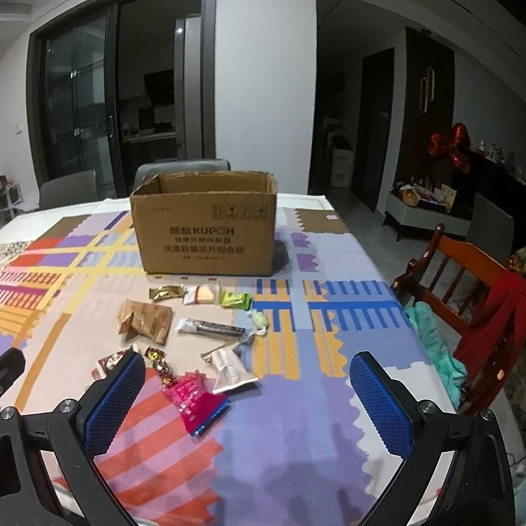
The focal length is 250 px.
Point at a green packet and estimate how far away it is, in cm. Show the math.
Position in the image: (231, 300)
Opposite edges: (219, 298), (251, 302)
Size in the image = sqrt((251 - 219)^2 + (302 - 298)^2) = 32 px
Actual size ≈ 4.9 cm
Depth = focal length * actual size / size in the image = 250 * 4.9 / 32 = 38.3 cm
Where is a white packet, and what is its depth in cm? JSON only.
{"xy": [206, 293], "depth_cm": 38.5}
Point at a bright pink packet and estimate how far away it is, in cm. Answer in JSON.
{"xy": [200, 408], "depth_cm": 22.1}
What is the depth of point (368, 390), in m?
0.087
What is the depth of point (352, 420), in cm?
22.8
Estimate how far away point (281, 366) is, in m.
0.292
